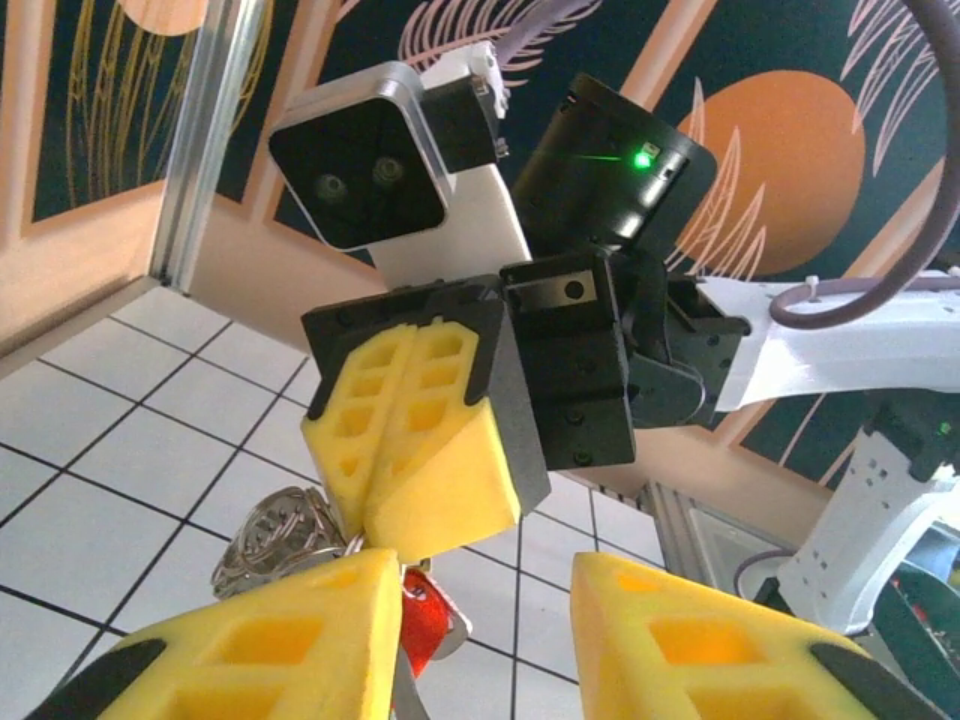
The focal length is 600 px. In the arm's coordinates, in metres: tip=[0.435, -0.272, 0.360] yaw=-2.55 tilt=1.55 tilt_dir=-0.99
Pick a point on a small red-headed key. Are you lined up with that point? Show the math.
Small red-headed key: at (419, 623)
Where the gripper would land if it went straight down: below the image
Error right in the image ≈ 0.005 m
Error up in the image ≈ 0.027 m
Image right, in the arm's axes = (cos(yaw), sin(yaw)) = (cos(-2.55), sin(-2.55)) = (-0.830, -0.558)
Image up, in the arm's axes = (-sin(yaw), cos(yaw)) = (0.558, -0.830)
Move = error right * image right + error up * image up = 0.005 * (-0.830, -0.558) + 0.027 * (0.558, -0.830) = (0.011, -0.025) m
New position = tip + move = (0.435, -0.272) + (0.011, -0.025) = (0.446, -0.297) m
Distance to move = sqrt(0.011^2 + (-0.025)^2) = 0.027 m
Lined up (within 0.02 m)? 0.027 >= 0.02, so no
